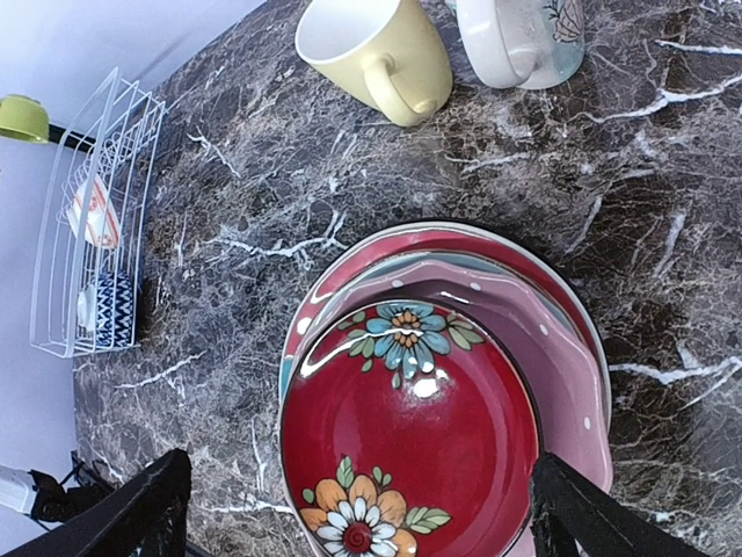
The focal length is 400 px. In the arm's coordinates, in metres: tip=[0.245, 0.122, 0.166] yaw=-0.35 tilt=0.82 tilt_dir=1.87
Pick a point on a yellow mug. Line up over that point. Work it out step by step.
Yellow mug: pixel (379, 49)
Spot straight below the gripper: (475, 420)
Offset right in the picture ≈ -0.028 m
Offset up in the picture ≈ 0.194 m
Picture right, in the arm's axes = (cos(yaw), sin(yaw)) = (cos(-0.35), sin(-0.35)) = (0.939, -0.343)
Picture up, in the arm's axes = (-sin(yaw), cos(yaw)) = (0.343, 0.939)
Move = offset right × picture right + offset up × picture up = -0.028 × (0.939, -0.343) + 0.194 × (0.343, 0.939) = (0.040, 0.192) m
New position = tip + move = (0.245, 0.122) + (0.040, 0.192) = (0.285, 0.314) m
Length of the move = √(0.040² + 0.192²) = 0.196 m
Lined up already (within 0.02 m)? 0.196 ≥ 0.02, so no
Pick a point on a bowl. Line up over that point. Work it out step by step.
Bowl: pixel (410, 432)
Spot straight below the gripper: (475, 420)
Offset right in the picture ≈ -0.037 m
Offset up in the picture ≈ -0.009 m
Picture right, in the arm's axes = (cos(yaw), sin(yaw)) = (cos(-0.35), sin(-0.35)) = (0.939, -0.343)
Picture up, in the arm's axes = (-sin(yaw), cos(yaw)) = (0.343, 0.939)
Move = offset right × picture right + offset up × picture up = -0.037 × (0.939, -0.343) + (-0.009) × (0.343, 0.939) = (-0.038, 0.004) m
New position = tip + move = (0.245, 0.122) + (-0.038, 0.004) = (0.207, 0.126) m
Length of the move = √((-0.038)² + 0.004²) = 0.038 m
Lined up already (within 0.02 m)? 0.038 ≥ 0.02, so no
